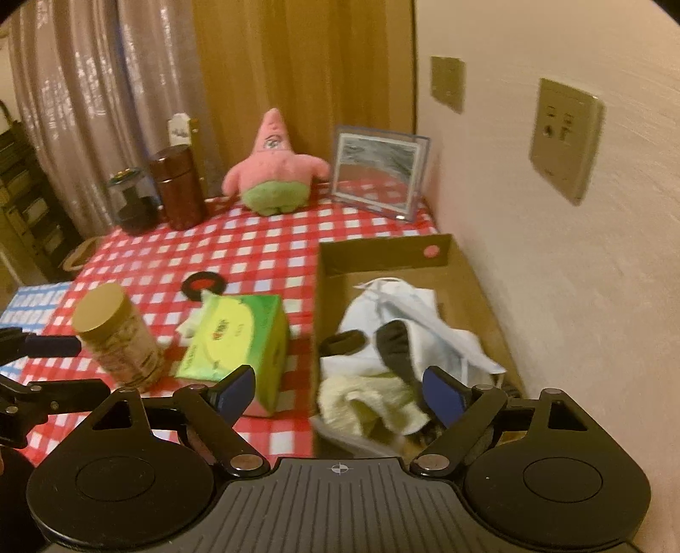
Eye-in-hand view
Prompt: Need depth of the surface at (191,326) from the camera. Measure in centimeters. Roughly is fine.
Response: 45 cm

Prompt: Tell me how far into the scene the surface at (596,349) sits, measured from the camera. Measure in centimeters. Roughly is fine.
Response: 18 cm

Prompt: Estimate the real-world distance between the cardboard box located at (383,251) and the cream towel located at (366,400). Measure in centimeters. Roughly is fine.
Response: 27 cm

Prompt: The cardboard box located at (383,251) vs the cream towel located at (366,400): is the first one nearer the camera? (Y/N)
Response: N

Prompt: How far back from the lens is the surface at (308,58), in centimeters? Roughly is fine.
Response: 57 cm

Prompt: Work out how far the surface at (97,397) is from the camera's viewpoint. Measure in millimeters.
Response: 134 mm

